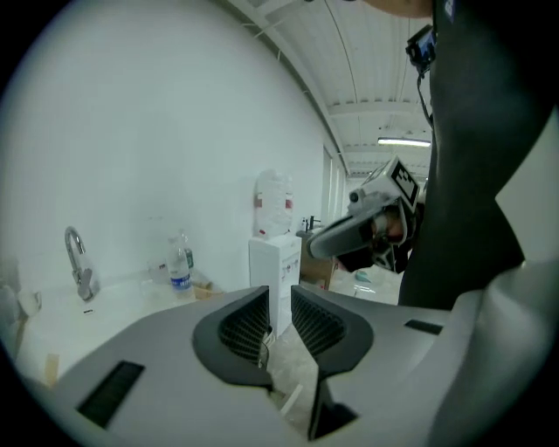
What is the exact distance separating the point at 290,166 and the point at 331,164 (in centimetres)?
267.4

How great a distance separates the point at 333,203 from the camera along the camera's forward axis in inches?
151.05

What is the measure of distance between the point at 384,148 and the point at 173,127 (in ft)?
14.13

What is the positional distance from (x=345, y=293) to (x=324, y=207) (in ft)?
6.98

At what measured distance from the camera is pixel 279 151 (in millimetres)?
1121

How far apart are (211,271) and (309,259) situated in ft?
3.85

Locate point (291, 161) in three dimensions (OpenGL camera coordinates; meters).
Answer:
(0.113, 0.663, -1.324)

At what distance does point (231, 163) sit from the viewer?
2.412 feet

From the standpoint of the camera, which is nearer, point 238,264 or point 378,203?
point 378,203

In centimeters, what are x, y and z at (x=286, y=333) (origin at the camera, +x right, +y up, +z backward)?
(5.5, -97.2, -96.0)

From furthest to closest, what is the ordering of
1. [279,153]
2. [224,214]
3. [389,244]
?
[279,153] → [224,214] → [389,244]

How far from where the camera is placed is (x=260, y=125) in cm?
88.6

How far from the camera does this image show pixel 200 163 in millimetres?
579

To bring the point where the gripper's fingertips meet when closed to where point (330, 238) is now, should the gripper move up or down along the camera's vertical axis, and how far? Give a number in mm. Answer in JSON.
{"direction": "up", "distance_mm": 36}

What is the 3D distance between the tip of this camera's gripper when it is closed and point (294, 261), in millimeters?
882

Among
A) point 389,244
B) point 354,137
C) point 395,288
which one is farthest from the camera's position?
point 354,137

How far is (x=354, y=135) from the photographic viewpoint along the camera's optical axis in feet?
8.63

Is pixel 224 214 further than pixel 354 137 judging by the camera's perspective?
No

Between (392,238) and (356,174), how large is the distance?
5.50m

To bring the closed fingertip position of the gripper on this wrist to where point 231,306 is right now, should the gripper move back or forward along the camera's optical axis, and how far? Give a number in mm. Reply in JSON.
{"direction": "back", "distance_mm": 39}

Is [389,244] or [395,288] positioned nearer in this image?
[389,244]

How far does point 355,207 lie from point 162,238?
0.71m

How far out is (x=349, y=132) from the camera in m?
2.52

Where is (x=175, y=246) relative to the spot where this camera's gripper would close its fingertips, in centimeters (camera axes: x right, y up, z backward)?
(-31.1, -1.4, -20.5)

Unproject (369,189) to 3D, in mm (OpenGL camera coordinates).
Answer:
(135, 52, -175)

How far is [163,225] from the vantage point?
470mm

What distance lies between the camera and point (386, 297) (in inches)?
51.16
